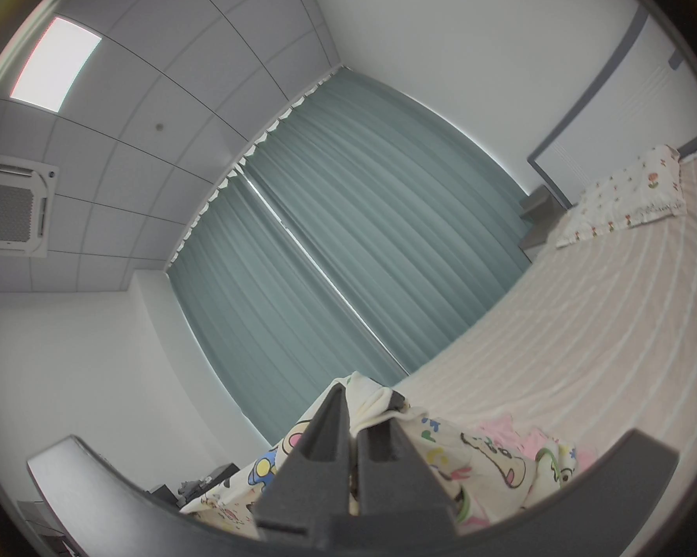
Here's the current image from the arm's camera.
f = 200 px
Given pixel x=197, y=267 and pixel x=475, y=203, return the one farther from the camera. pixel x=197, y=267
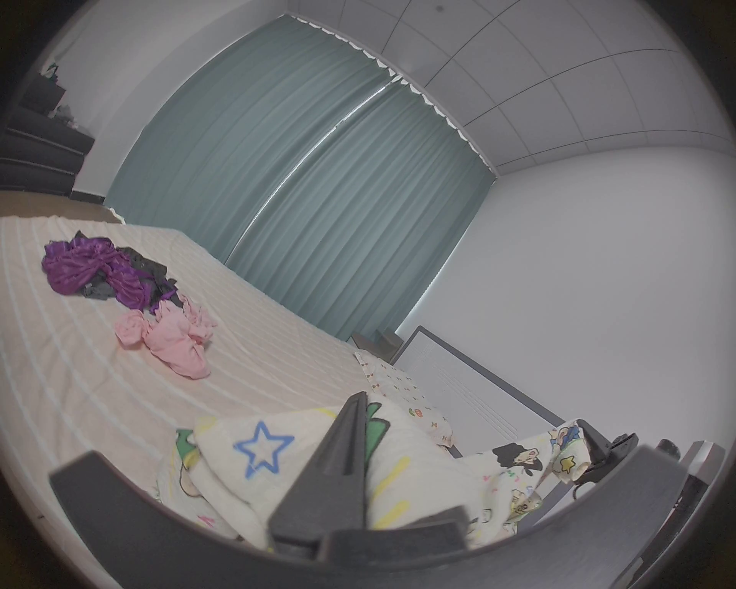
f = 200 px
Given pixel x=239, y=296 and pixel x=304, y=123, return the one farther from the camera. pixel x=304, y=123
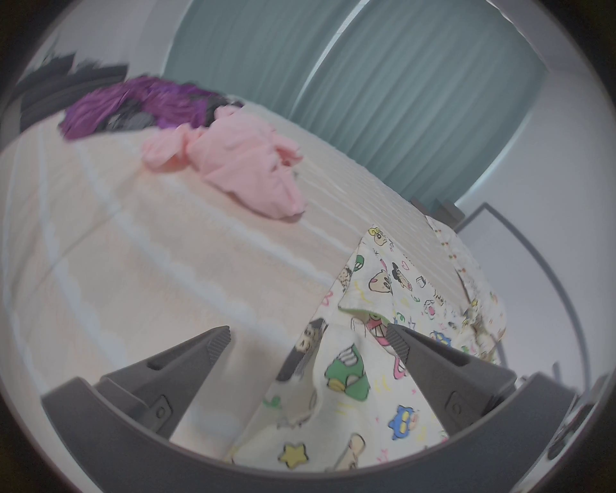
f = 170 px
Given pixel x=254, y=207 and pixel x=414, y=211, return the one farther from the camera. pixel x=414, y=211
